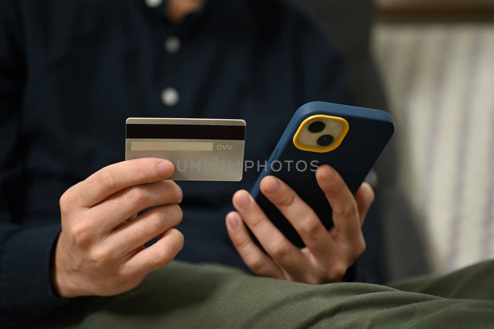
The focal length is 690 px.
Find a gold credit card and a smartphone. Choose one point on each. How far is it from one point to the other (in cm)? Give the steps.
Gold credit card: at (190, 145), depth ≈ 49.0 cm
Smartphone: at (321, 148), depth ≈ 52.3 cm
Offset across the image ≈ 9.7 cm
Depth offset = 52.3 - 49.0 = 3.3 cm
Total distance = √(offset across the image² + depth offset²) = √(9.7² + 3.3²) = 10.2 cm
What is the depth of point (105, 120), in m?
0.708
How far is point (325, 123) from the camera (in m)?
0.499
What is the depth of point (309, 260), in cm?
60.9
